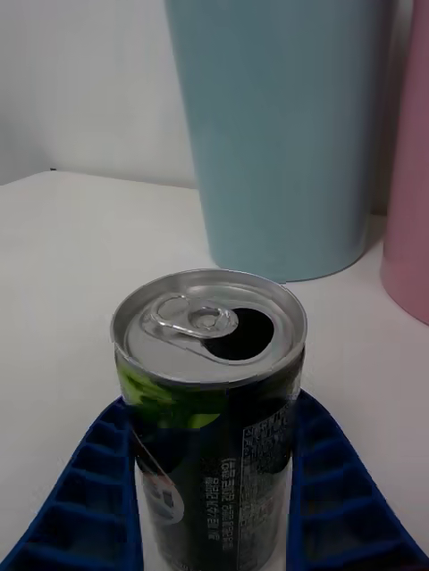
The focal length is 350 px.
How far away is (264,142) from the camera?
0.224 metres

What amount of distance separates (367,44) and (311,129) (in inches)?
2.07

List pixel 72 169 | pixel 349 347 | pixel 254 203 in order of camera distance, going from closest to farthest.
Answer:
1. pixel 349 347
2. pixel 254 203
3. pixel 72 169

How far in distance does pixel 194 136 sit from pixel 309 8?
0.348 feet

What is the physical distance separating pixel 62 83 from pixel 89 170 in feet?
0.485

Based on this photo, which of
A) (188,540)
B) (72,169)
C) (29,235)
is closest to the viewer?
(188,540)

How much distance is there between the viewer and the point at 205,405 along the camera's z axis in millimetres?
86

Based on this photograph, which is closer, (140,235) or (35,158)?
(140,235)

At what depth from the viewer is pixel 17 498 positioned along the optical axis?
6.58 inches

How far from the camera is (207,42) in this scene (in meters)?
0.204

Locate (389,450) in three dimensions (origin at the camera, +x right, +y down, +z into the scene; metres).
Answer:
(0.083, 0.075, 0.161)

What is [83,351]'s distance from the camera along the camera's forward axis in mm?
249

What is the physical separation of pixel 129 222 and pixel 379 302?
0.998 ft

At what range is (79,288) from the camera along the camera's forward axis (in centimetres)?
32.2

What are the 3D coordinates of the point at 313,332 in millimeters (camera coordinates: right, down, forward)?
(68, 29, 232)

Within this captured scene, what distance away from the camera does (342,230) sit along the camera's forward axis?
0.868ft

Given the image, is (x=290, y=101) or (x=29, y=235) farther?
(x=29, y=235)

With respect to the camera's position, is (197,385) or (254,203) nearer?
(197,385)

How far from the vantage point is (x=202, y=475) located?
0.317ft

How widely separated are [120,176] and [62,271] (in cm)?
31.9

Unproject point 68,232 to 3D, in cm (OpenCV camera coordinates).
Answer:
(-17.8, -7.0, 43.8)

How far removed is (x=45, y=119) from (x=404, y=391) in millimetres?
751

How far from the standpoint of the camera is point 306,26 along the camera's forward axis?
0.608ft
